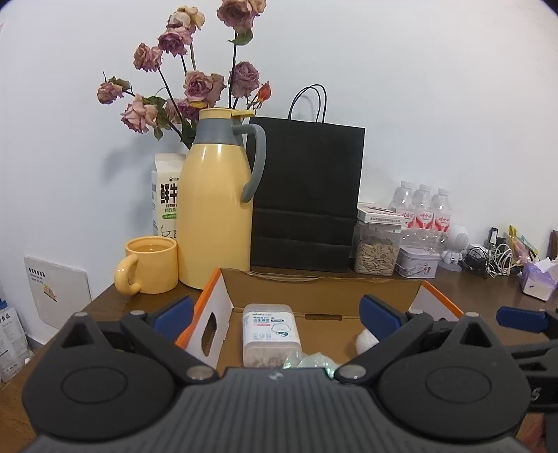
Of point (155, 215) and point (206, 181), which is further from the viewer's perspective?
point (155, 215)

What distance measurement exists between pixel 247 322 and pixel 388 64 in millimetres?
720

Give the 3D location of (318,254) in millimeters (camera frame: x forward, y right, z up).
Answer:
(574, 92, -48)

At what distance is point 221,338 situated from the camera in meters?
0.302

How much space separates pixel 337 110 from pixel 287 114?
0.130m

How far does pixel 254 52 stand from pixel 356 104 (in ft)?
0.992

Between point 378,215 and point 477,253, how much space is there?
1.396ft

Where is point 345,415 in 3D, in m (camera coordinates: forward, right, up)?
(0.044, 0.014, -0.039)

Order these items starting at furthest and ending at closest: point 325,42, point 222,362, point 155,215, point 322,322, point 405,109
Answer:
point 405,109
point 325,42
point 155,215
point 322,322
point 222,362

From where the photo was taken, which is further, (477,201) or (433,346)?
(477,201)

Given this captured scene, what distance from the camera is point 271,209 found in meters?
0.563

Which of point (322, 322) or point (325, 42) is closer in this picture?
point (322, 322)

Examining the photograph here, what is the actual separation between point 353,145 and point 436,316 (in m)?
0.375

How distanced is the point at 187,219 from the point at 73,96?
2.325ft

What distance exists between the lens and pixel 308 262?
1.902ft

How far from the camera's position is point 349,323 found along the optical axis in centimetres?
37.6

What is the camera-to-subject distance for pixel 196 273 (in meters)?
0.433

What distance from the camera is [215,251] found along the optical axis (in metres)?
0.428

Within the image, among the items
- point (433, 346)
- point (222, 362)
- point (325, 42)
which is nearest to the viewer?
point (433, 346)

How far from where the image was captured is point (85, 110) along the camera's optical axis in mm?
596

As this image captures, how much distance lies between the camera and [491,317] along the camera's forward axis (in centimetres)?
37.7

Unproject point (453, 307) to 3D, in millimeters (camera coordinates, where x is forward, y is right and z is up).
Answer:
(287, 240, -103)

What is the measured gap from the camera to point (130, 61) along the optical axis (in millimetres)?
562
